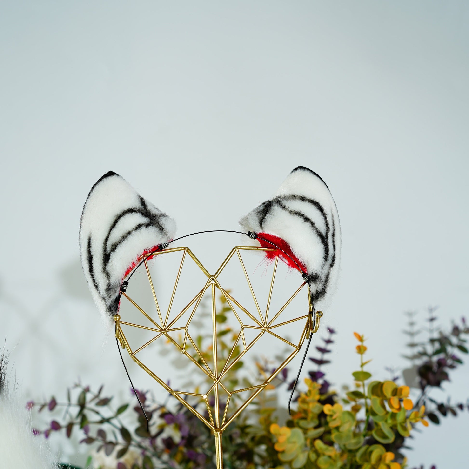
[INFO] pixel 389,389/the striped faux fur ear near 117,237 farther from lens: pixel 389,389
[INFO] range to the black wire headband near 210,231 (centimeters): 42.5
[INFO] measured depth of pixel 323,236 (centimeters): 42.6
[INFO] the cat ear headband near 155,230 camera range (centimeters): 42.0
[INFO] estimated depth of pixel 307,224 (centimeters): 42.1
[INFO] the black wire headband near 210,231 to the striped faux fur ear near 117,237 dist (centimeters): 6.7
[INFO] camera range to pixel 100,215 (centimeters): 40.8
